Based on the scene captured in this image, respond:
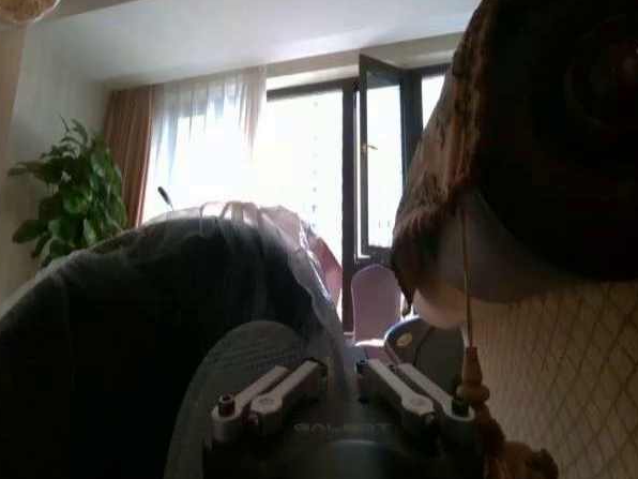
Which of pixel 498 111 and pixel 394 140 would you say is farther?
pixel 394 140

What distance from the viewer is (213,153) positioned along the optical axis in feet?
10.876

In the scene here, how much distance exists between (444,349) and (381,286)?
0.937 meters

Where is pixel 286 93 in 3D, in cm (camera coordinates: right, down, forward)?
(-33.0, -109.5, 349.8)

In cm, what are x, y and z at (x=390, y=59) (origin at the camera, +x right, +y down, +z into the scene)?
(62.7, -119.2, 309.4)

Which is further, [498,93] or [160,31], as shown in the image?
[160,31]

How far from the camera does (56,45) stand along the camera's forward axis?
9.590ft

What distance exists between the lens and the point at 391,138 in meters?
3.135

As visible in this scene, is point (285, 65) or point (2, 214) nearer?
point (2, 214)

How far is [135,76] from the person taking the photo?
3.360 meters

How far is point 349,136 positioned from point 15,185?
2717 millimetres

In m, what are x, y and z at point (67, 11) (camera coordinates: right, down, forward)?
(-1.931, -1.314, 2.635)

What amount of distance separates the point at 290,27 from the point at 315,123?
0.758 meters

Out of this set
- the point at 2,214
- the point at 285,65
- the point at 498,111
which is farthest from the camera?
the point at 285,65

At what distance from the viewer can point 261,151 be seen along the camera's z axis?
318.7 cm

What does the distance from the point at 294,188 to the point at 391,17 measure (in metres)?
1.351

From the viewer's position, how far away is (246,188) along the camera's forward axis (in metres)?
3.116

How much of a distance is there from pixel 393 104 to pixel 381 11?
0.696m

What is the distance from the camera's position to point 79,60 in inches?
122.47

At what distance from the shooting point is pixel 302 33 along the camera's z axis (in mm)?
2849

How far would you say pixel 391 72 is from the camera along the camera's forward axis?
315.2 centimetres

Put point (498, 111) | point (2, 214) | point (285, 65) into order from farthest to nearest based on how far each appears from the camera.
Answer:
point (285, 65) → point (2, 214) → point (498, 111)

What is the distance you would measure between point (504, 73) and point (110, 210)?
3.088 meters
